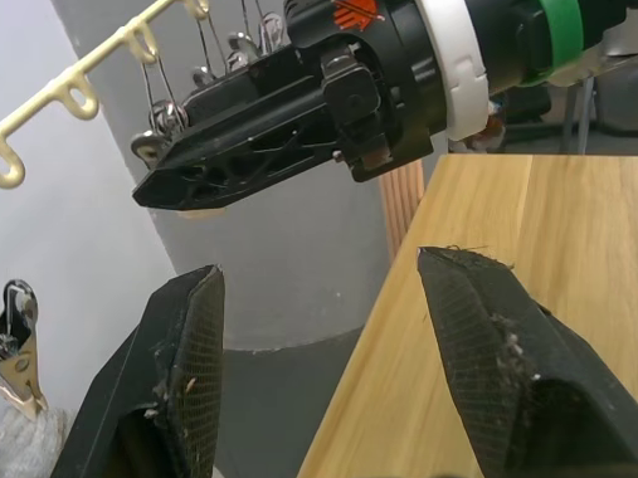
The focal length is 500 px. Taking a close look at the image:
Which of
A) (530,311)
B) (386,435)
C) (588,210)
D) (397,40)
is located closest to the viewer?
(530,311)

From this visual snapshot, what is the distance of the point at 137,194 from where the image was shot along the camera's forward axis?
0.516ft

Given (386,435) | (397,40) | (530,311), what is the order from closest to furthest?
(530,311) → (397,40) → (386,435)

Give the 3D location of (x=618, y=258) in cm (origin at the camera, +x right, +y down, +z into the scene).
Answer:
(23.6, 1.5, 40.5)

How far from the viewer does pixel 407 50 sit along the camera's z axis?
0.140 metres

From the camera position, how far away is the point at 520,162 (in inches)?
21.44

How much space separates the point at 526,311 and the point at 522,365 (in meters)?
0.011

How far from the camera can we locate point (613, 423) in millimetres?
63

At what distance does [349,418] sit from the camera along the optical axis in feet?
1.085

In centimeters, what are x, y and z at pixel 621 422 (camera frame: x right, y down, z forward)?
(3.7, 2.3, 6.3)

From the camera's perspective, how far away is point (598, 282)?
15.32 inches

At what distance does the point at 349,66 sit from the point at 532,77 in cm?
5.8

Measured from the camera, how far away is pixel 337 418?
333 millimetres

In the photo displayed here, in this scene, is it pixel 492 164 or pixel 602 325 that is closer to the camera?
pixel 602 325

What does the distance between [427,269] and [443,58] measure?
0.067 m

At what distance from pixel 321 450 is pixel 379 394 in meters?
0.055

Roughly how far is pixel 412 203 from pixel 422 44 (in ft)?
1.281

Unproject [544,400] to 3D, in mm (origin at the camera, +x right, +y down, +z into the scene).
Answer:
(29, 21, 66)

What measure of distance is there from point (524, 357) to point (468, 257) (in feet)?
0.093

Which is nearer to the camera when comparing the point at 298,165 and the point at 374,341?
the point at 298,165

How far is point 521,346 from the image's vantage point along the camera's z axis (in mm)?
68

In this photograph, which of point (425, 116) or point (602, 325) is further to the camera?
point (602, 325)

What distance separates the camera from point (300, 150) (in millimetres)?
150
